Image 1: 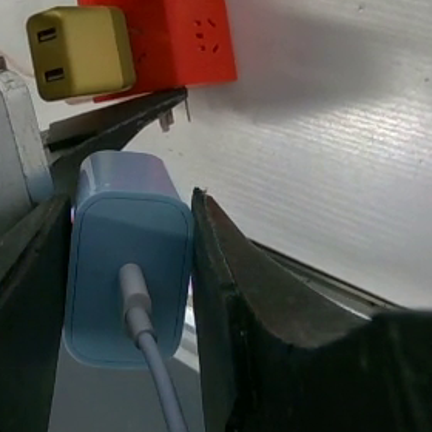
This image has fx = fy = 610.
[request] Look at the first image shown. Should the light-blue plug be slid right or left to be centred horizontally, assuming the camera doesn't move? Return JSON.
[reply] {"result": "right"}
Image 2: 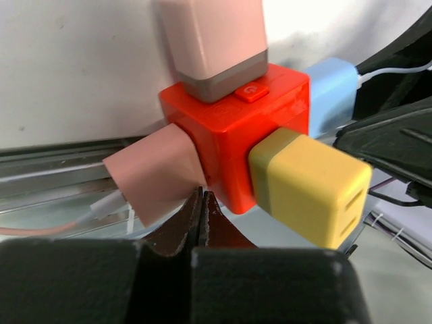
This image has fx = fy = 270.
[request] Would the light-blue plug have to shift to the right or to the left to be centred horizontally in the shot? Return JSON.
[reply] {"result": "left"}
